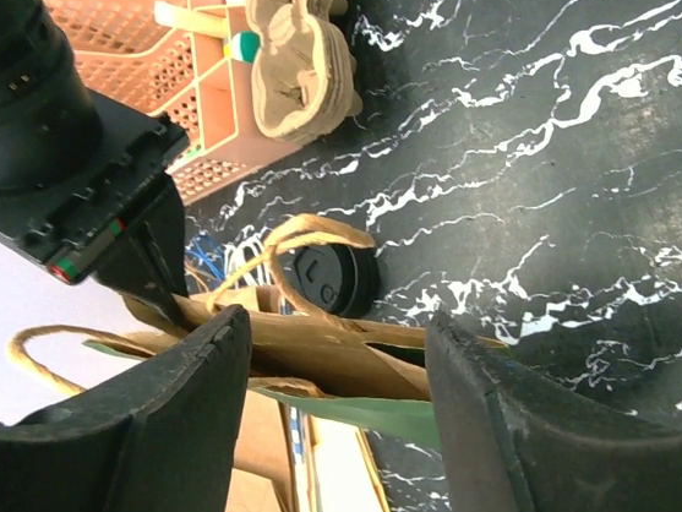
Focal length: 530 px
Q: What's the depth of pixel (119,44) in this frame, in millimetres?
A: The z-distance from the camera to pixel (119,44) is 760 mm.
Q: Please tell me the depth of pixel (577,53) as seen from the camera. (in millimetres)
A: The range from the camera to pixel (577,53) is 379 mm.
Q: Camera distance of pixel (609,14), in millimetres?
A: Along the camera's viewing axis, pixel (609,14) is 363 mm out.
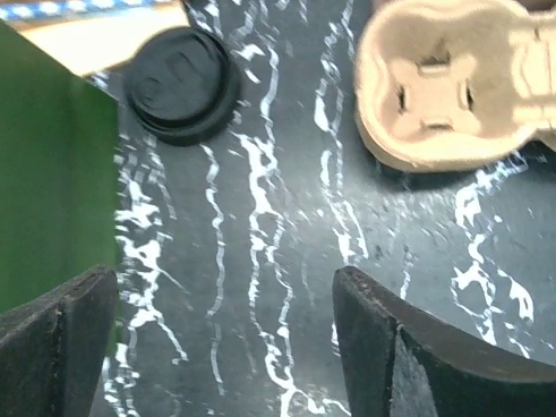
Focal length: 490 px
Q: What's the depth of pixel (80,223) in this frame, in millimetres?
A: The z-distance from the camera to pixel (80,223) is 334 mm.
Q: Please tell me the depth of pixel (225,315) as seen from the camera. (in millimetres)
A: The range from the camera to pixel (225,315) is 375 mm.
Q: Camera distance of pixel (313,146), in millimetres?
A: Along the camera's viewing axis, pixel (313,146) is 381 mm out.
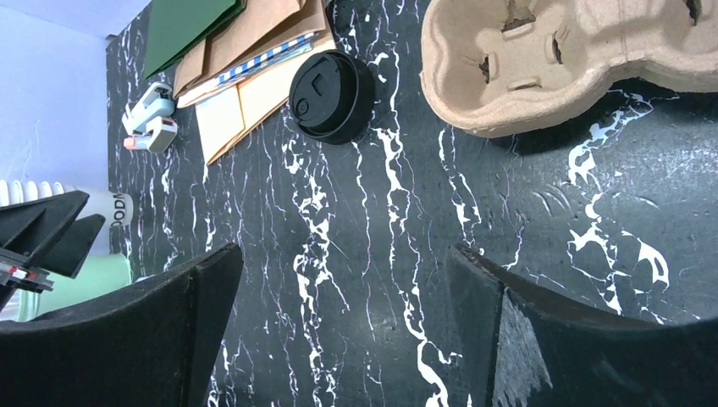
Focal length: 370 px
Q: What's the depth of pixel (508,42) in this frame, in millimetres?
A: The z-distance from the camera to pixel (508,42) is 249 mm.
Q: Please tell me the depth of pixel (514,36) as seen from the camera. (in millimetres)
A: The range from the camera to pixel (514,36) is 246 mm.
Q: Camera distance of pixel (29,312), in millimetres?
A: Along the camera's viewing axis, pixel (29,312) is 576 mm out.
